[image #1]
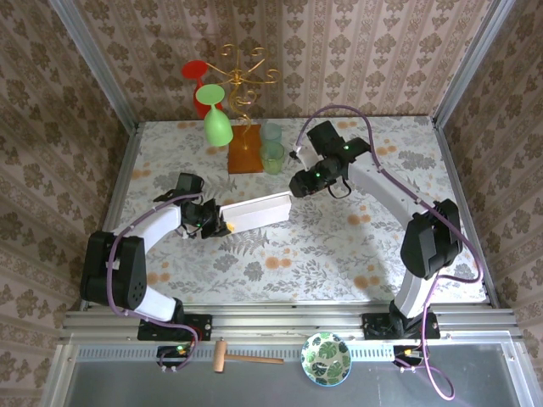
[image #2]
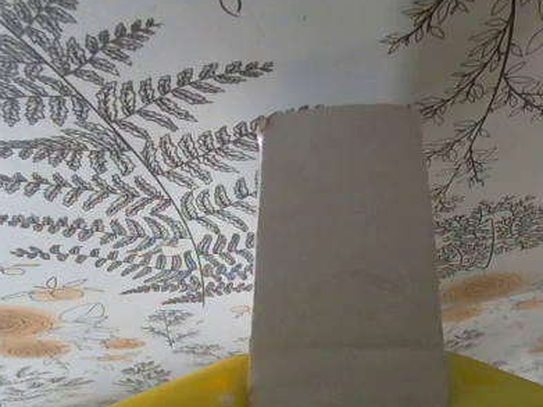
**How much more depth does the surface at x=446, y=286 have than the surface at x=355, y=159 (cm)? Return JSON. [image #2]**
{"result_cm": 13.7}

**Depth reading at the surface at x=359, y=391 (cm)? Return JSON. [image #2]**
{"result_cm": 7.7}

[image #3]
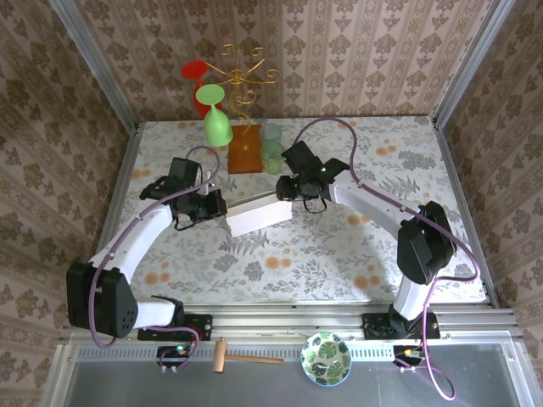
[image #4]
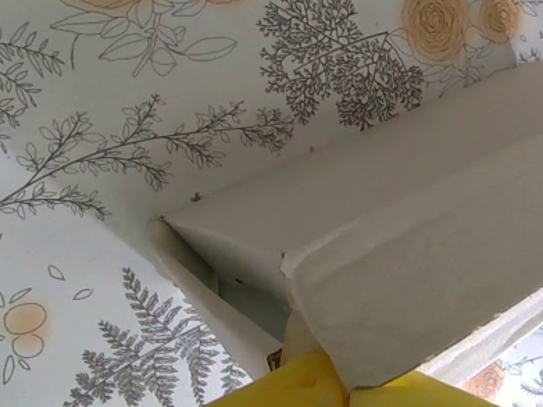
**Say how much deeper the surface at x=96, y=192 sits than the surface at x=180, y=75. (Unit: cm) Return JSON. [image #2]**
{"result_cm": 3.5}

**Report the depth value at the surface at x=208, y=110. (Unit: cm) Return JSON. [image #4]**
{"result_cm": 21.2}

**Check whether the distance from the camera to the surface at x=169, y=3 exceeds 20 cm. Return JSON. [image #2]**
{"result": false}

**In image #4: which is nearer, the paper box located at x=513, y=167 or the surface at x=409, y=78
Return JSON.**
{"result": "paper box located at x=513, y=167"}

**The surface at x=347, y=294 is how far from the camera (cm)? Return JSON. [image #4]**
{"result_cm": 8.4}

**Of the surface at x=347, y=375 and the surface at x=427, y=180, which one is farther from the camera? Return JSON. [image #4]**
{"result": "surface at x=427, y=180"}

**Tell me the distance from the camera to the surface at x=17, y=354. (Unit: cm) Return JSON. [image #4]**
{"result_cm": 20.0}

